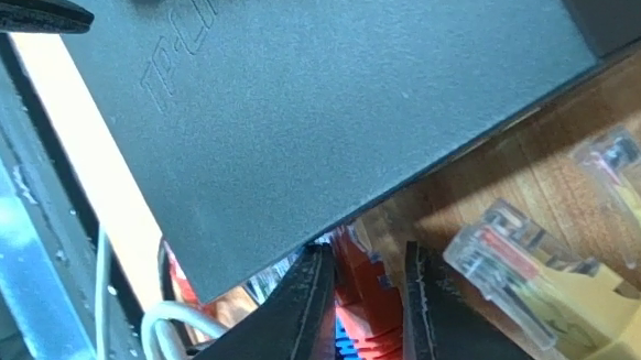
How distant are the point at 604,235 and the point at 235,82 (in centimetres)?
7.0

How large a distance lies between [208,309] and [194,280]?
0.092 m

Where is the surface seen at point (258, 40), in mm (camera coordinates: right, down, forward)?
(-10, -24, 120)

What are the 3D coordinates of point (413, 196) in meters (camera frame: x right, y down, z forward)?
(0.020, 0.003, 0.146)

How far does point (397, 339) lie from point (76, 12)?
0.096 meters

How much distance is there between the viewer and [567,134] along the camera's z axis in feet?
0.355

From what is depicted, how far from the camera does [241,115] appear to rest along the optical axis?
0.444 ft

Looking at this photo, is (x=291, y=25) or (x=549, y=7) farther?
(x=291, y=25)

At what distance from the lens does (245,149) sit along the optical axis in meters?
0.140

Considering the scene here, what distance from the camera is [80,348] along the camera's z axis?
55.2cm

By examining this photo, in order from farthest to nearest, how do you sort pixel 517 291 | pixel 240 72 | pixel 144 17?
1. pixel 144 17
2. pixel 240 72
3. pixel 517 291

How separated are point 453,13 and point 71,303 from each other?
18.80 inches

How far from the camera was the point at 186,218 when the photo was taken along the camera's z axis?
0.181m

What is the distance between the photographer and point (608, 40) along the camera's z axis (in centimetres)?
6.9

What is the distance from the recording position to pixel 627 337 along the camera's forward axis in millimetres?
91

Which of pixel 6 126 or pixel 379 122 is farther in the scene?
pixel 6 126

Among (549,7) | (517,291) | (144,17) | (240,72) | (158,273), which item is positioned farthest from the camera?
(158,273)

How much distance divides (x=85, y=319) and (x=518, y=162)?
431mm

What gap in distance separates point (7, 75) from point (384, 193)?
1.177ft

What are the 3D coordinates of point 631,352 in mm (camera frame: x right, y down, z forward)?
(41, 23, 90)

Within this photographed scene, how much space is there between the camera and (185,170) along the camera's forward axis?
169mm

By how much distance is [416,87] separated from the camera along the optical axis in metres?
0.092

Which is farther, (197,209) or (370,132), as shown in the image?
(197,209)
